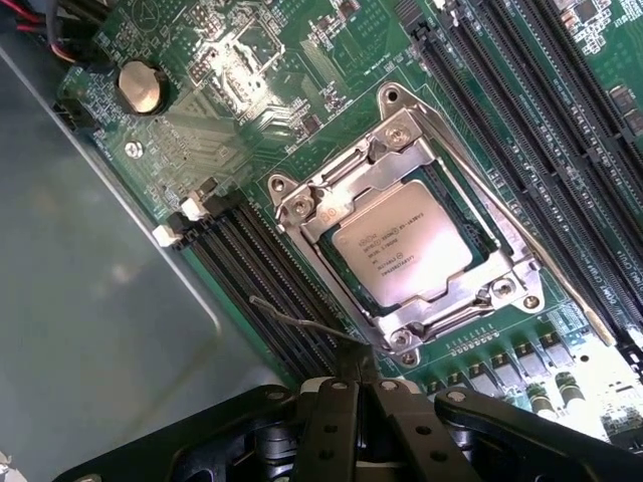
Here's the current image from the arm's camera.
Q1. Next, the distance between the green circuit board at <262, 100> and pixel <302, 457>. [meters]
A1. 0.126

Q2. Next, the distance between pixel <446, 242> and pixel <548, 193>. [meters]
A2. 0.037

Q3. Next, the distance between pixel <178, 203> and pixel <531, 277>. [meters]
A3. 0.150

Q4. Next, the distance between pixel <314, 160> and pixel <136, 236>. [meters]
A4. 0.088

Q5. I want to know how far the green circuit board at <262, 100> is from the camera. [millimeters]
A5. 153

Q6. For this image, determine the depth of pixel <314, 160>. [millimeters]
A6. 156

